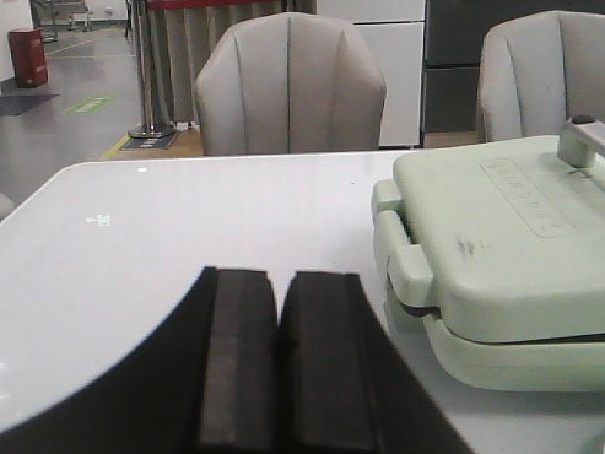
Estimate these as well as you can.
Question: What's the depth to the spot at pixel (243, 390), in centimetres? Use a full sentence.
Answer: The spot at pixel (243, 390) appears at a camera distance of 8.4 centimetres.

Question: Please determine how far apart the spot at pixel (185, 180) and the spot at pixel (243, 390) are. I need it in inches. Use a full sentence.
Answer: The direct distance between the spot at pixel (185, 180) and the spot at pixel (243, 390) works out to 30.3 inches.

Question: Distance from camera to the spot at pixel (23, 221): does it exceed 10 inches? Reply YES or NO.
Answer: YES.

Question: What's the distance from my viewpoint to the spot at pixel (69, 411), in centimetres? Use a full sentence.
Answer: The spot at pixel (69, 411) appears at a camera distance of 7.2 centimetres.

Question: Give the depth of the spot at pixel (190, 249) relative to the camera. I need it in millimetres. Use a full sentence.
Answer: The spot at pixel (190, 249) is at a depth of 632 millimetres.

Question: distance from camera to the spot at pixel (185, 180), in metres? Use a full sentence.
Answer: The depth of the spot at pixel (185, 180) is 0.833 metres.

